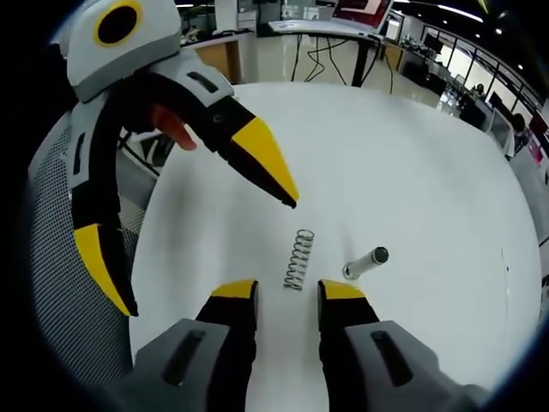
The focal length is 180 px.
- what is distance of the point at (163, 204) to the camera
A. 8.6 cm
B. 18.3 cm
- B
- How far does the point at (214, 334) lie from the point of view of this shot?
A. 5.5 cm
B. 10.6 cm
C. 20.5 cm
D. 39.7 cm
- A
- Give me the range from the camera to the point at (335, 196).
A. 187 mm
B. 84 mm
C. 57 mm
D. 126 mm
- A
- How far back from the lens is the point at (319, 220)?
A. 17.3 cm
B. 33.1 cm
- A
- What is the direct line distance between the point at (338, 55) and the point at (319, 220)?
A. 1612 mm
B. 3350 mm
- B
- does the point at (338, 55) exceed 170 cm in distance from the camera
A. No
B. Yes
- B
